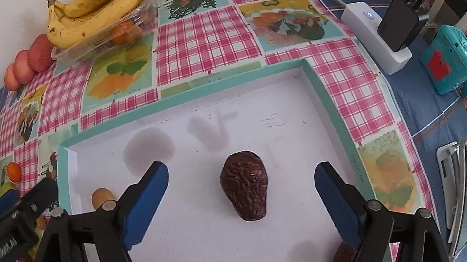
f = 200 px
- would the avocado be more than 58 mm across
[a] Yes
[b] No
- [b] No
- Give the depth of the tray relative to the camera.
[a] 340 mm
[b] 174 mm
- [b] 174 mm
